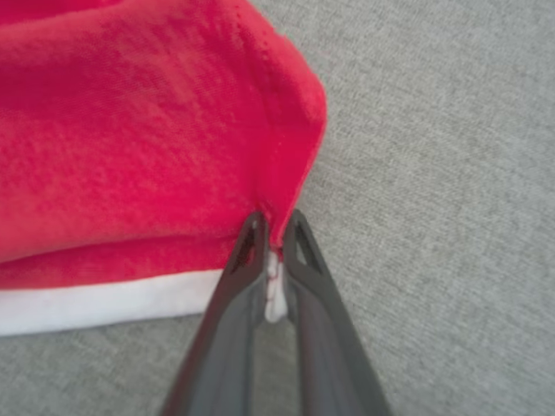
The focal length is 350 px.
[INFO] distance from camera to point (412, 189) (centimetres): 11
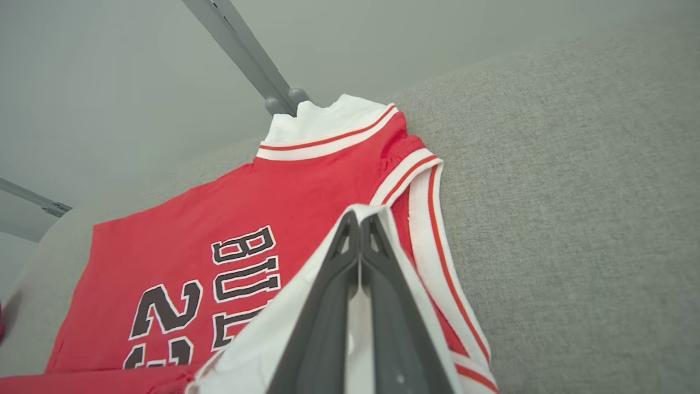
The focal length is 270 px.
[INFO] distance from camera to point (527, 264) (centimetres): 15
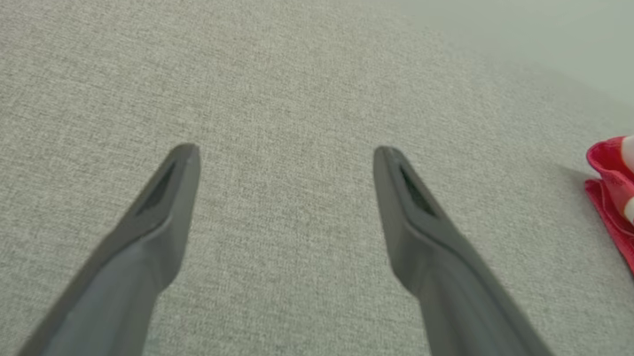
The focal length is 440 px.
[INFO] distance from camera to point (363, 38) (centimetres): 33
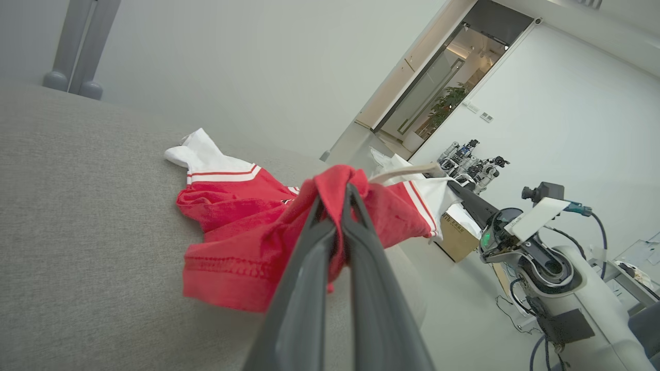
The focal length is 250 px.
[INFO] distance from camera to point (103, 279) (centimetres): 20
